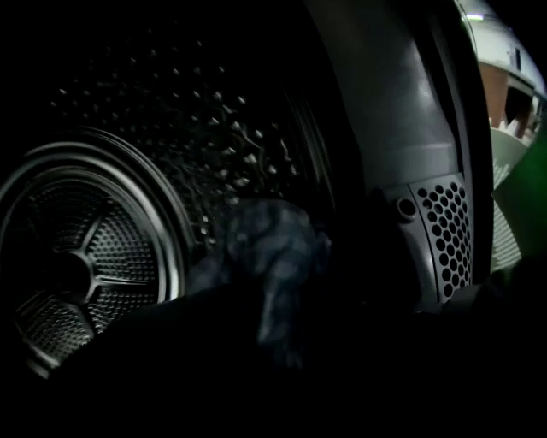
[request] depth from camera for pixel x=167, y=215
Reply in plain English.
[reply] I'd say 241 millimetres.
[request] Guess how far pixel x=162, y=232 is from the lens. Reply in plain English.
[reply] 234 millimetres.
[request] Estimate, in the real 3D scene, the distance from pixel x=162, y=232 to pixel x=164, y=203. Reply in plain English.
[reply] Straight line: 66 millimetres.
